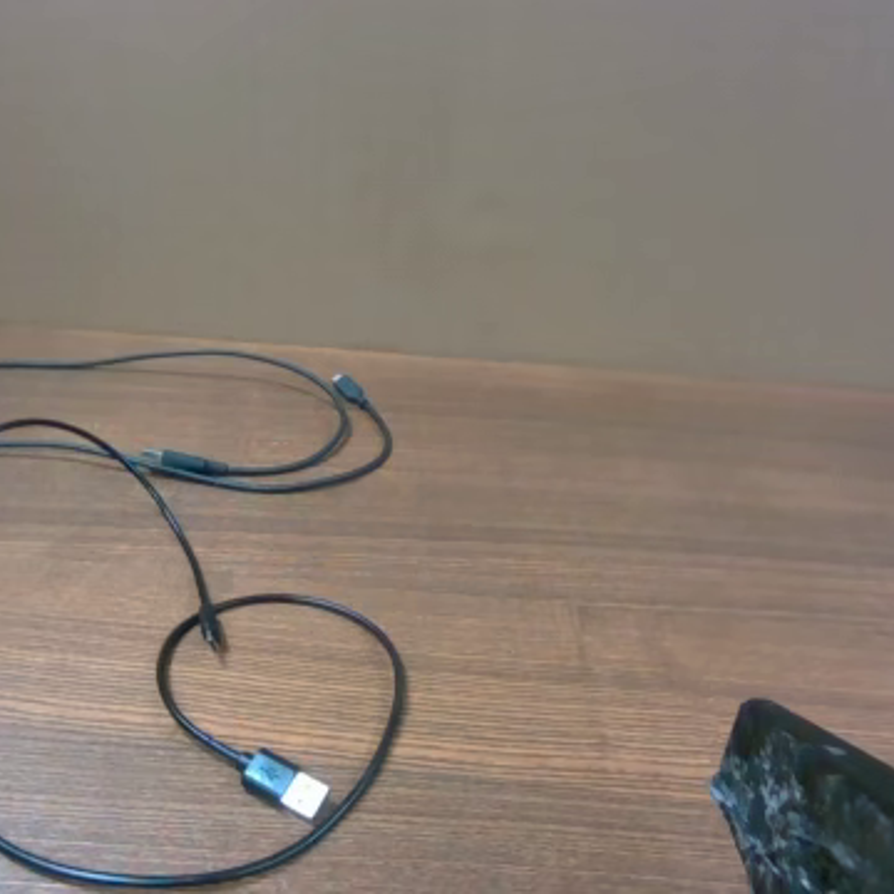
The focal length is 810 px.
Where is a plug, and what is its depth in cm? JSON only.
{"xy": [284, 785], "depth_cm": 28.2}
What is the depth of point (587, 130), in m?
0.536
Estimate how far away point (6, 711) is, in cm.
30.6
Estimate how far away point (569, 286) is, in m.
0.591
